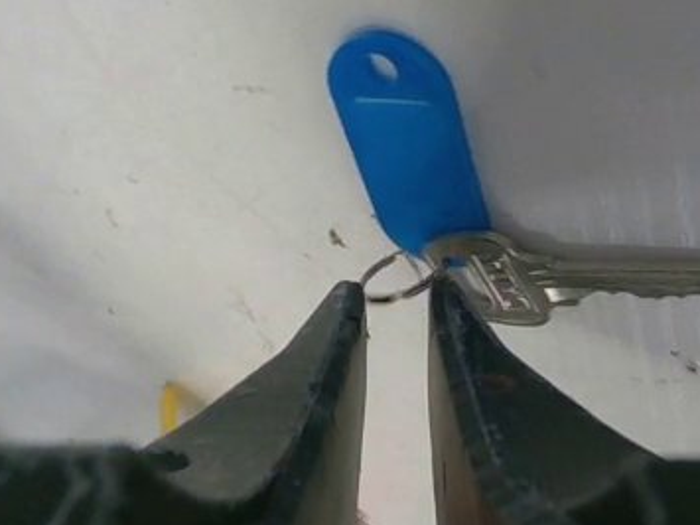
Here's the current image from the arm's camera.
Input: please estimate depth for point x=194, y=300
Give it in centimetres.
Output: 23.3 centimetres
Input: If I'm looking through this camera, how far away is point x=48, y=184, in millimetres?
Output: 232 millimetres
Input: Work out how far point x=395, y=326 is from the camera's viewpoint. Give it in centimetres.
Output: 18.8 centimetres
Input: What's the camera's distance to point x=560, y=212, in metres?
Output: 0.134 metres
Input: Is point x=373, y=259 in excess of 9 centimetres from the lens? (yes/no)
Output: Yes
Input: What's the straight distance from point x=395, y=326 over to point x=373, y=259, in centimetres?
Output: 2.2 centimetres
